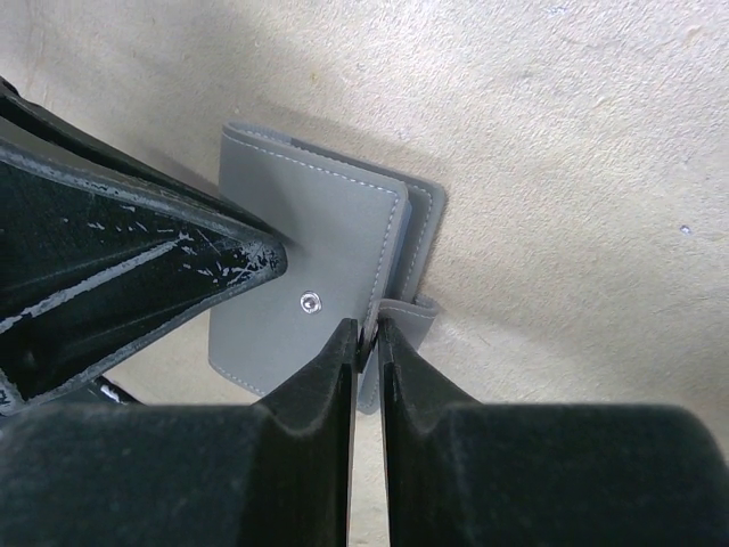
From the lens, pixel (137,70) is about 17.1 cm away.
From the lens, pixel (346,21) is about 13.8 cm away.
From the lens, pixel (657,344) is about 14.3 cm away.
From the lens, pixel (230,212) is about 15.0 cm away.
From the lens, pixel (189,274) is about 13.0 cm away.
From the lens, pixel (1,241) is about 10.0 cm away.
